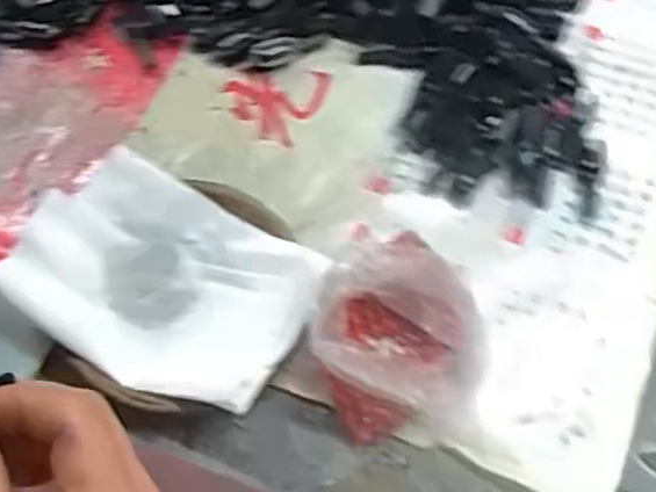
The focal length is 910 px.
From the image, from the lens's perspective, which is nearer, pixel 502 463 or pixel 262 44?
pixel 502 463

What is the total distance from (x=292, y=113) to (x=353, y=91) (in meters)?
0.035

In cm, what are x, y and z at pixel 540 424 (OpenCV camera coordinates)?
(9.3, 7.8, 40.0)

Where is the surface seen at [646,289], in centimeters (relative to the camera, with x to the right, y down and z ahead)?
(15.0, 2.0, 43.2)

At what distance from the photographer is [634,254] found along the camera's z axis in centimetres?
44.2

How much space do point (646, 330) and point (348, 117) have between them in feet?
0.589

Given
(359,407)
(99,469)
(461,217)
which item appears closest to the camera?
(99,469)

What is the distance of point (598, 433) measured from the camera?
0.400 m

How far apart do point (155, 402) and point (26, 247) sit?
95mm

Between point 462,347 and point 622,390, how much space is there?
75 millimetres

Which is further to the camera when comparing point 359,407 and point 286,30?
point 286,30

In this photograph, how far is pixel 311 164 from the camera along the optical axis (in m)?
0.464

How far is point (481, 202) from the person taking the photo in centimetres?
45.0

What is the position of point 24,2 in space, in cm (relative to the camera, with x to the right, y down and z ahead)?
(-16.5, -13.3, 49.3)

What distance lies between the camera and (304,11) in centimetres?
48.6

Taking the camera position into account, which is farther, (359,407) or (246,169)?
(246,169)

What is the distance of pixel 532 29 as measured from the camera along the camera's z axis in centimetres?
47.0

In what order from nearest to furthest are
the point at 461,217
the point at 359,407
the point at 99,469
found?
the point at 99,469 < the point at 359,407 < the point at 461,217

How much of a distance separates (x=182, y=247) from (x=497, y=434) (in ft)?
0.547

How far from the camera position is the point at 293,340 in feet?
1.290

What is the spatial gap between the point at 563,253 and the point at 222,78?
199 mm

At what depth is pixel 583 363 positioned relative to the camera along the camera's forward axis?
414 millimetres

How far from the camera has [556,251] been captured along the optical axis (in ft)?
1.448
